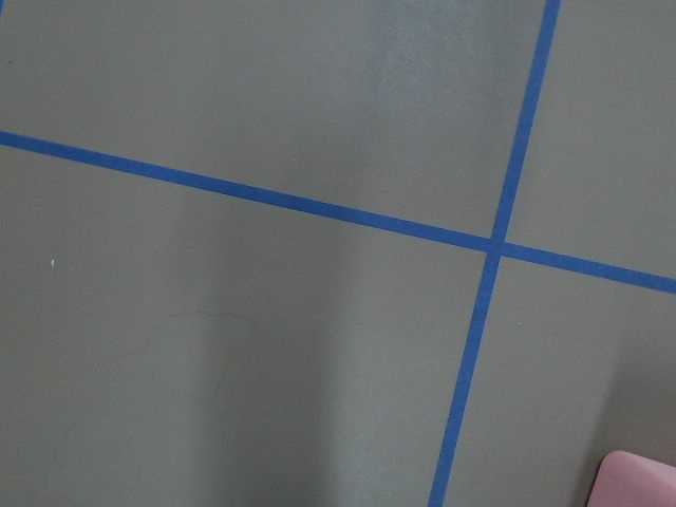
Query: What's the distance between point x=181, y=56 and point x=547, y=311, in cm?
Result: It's about 31.8cm.
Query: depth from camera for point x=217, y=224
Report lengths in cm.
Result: It's roughly 35.3cm from the lens.
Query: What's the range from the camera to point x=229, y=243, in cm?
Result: Point x=229, y=243 sits about 35.3cm away.
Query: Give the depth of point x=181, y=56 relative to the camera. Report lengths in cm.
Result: I'd say 35.3cm.
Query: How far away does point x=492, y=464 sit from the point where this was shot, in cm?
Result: Maybe 34.5cm.
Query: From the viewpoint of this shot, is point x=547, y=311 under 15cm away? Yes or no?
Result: no
